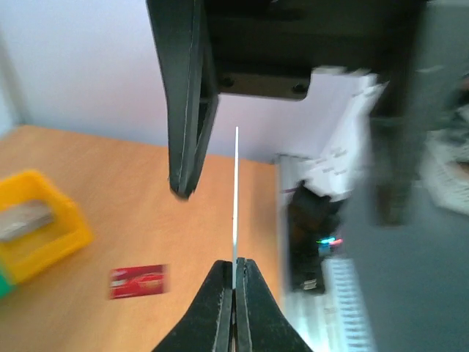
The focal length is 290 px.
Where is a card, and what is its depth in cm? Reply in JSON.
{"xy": [134, 281], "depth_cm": 45.6}
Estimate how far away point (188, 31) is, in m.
0.103
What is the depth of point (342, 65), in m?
0.140
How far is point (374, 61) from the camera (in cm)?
13.3
